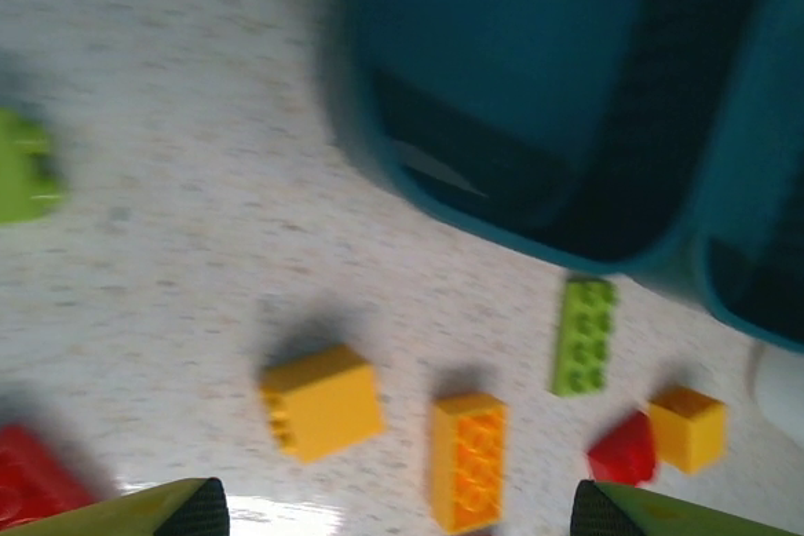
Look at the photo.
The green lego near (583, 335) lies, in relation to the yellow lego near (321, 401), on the right side of it in the image.
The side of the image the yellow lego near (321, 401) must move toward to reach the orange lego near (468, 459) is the right.
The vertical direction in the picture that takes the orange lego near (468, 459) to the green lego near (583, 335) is up.
